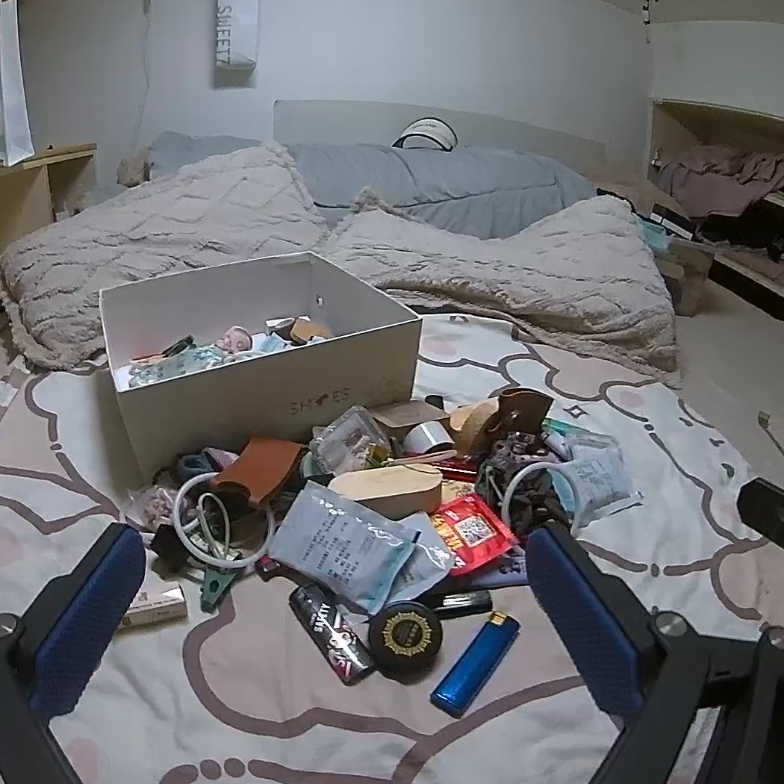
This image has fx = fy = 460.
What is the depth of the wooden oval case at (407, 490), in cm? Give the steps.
Real span: about 7.3 cm
Opposite edges: (349, 499), (443, 485)
Span in pixels = sqrt((443 - 349)^2 + (499 - 485)^2) = 95 px
Distance = focal length * real span / span in pixels = 460 * 7.3 / 95 = 35.3 cm
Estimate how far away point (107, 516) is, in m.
0.347
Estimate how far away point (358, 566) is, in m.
0.305
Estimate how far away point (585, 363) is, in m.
0.610
